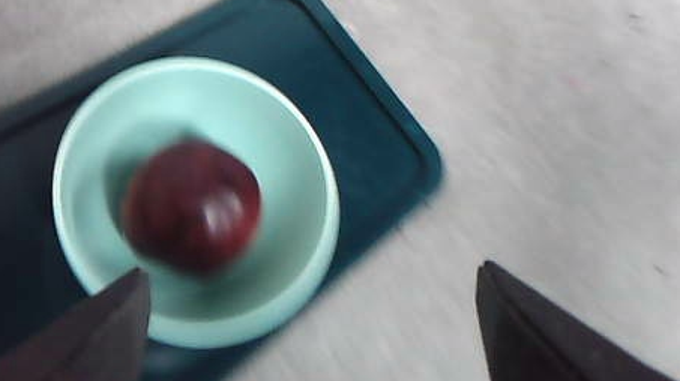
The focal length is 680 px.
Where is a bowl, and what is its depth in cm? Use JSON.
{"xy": [293, 195], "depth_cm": 32.7}
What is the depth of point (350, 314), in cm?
35.5
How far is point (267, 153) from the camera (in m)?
0.338
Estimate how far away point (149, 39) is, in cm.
37.0
